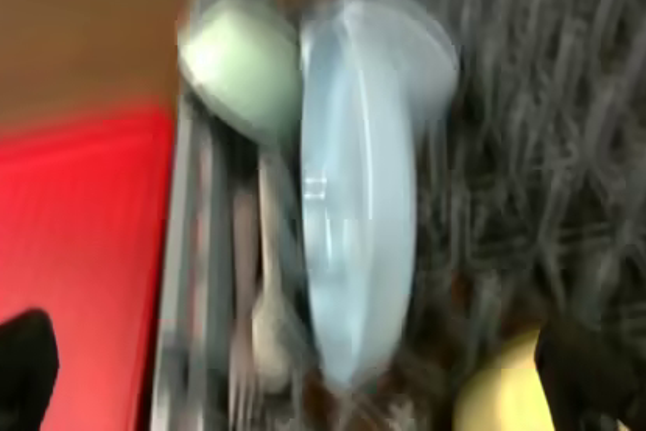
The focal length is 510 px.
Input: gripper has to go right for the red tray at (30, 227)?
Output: no
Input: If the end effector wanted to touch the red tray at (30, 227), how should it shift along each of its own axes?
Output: 9.5 inches to the left; 7.1 inches down; 12.1 inches forward
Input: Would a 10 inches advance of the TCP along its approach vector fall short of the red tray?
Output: yes
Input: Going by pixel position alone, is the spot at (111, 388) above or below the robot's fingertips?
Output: below
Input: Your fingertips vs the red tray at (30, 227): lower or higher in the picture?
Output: lower
